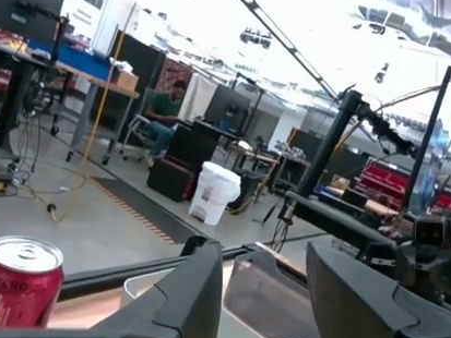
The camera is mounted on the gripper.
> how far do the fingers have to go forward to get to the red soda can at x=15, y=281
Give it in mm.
122 millimeters
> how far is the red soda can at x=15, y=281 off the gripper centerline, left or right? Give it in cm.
left 17 centimeters
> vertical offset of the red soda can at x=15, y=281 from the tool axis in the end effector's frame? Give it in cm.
down 9 centimeters
